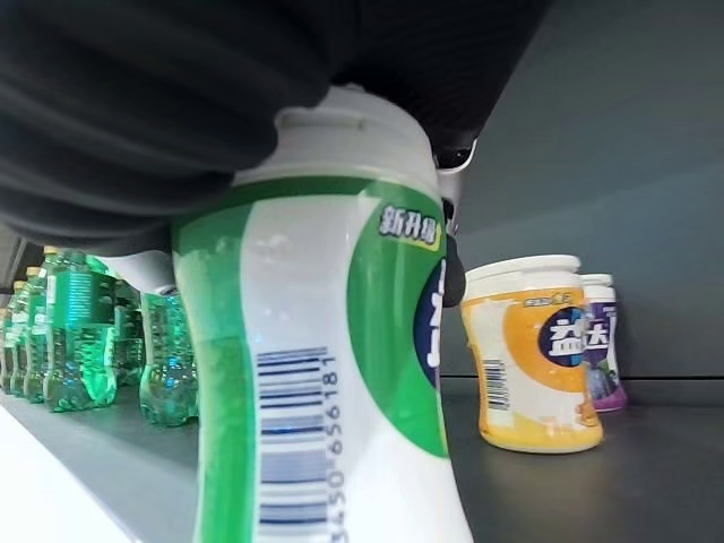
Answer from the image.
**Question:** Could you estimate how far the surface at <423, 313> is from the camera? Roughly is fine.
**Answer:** Close to 70 mm.

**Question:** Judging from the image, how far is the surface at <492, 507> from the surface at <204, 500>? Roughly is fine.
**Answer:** I get 115 mm.

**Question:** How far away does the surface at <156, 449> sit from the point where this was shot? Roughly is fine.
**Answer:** Maybe 210 mm.

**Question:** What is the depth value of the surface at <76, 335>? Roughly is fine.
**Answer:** Approximately 365 mm.

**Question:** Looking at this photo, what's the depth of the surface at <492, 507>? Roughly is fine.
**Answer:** About 134 mm.

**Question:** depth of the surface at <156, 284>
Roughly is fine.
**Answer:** I'd estimate 95 mm.

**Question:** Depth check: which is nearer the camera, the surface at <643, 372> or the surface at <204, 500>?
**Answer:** It looks like the surface at <204, 500> is nearer.

